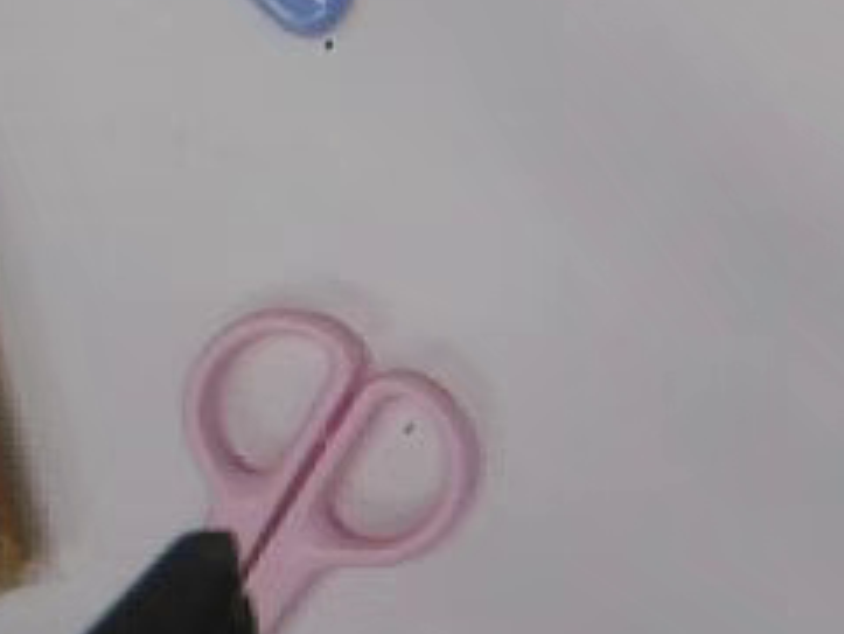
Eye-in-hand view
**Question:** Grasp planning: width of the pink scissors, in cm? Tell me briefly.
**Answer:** The pink scissors: about 4 cm.

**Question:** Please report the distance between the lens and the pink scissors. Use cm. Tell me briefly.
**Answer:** It's 30 cm away.

